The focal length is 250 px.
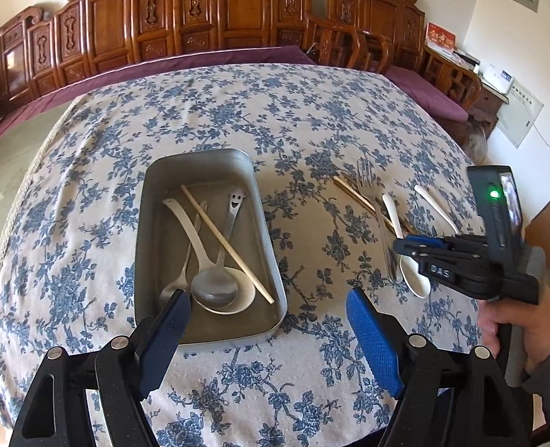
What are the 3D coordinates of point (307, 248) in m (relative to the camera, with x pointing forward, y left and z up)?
(0.277, -0.036, -0.028)

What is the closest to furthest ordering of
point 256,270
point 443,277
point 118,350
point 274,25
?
point 118,350 < point 443,277 < point 256,270 < point 274,25

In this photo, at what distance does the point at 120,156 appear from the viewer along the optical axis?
341mm

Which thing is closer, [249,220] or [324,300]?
[324,300]

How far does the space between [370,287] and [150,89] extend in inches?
24.04

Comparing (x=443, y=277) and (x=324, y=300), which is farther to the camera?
(x=324, y=300)

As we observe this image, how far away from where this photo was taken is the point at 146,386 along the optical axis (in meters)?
0.063

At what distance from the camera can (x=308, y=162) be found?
0.362 meters

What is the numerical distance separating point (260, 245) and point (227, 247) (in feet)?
0.134

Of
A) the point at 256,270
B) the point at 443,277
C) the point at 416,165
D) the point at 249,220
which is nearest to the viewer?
the point at 443,277

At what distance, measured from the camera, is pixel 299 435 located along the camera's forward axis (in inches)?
6.37

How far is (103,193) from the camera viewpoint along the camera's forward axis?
0.295m

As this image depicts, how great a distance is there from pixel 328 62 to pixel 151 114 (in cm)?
83.6

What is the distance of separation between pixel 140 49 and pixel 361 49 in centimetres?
104.7

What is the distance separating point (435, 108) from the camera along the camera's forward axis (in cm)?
87.0

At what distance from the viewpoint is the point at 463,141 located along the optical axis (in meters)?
1.074

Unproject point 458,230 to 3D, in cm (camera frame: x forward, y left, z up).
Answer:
(31.4, -28.8, -1.0)

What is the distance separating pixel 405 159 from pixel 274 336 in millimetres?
377

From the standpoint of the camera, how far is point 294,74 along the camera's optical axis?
1.895 feet

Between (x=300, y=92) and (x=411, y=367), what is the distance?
1.842 feet

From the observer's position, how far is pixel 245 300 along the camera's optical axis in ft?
0.684

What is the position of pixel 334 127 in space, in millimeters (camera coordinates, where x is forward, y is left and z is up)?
(428, -111, 177)
